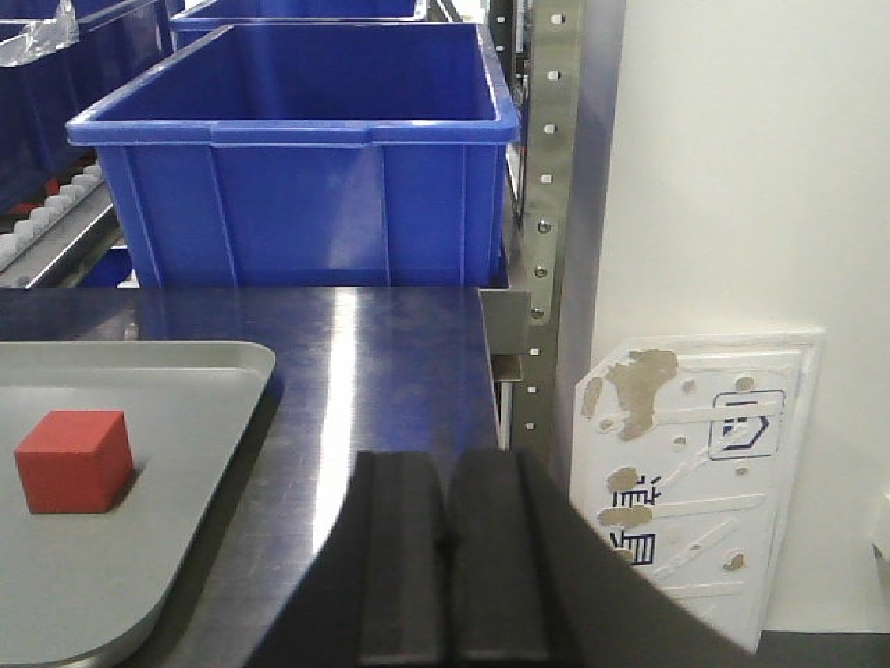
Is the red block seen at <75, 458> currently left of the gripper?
Yes.

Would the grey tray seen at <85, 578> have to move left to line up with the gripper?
No.

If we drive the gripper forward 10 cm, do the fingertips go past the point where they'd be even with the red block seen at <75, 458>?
No.

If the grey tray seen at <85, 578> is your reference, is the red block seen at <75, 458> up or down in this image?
Up.

